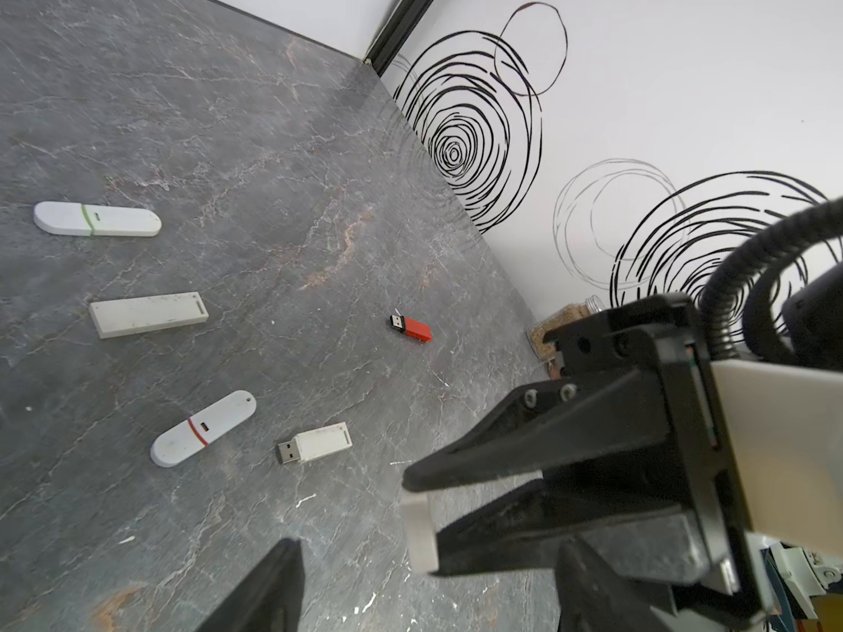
Which of the two gets the larger horizontal pixel coordinate, the uncovered white drive seen at (x=312, y=444) or the rectangular drive seen at (x=149, y=315)?
(A) the uncovered white drive
(B) the rectangular drive
(A)

In the camera view, does sliding the rectangular drive seen at (x=149, y=315) toward the uncovered white drive seen at (x=312, y=444) mean moving it left or right?
(A) right
(B) left
(A)

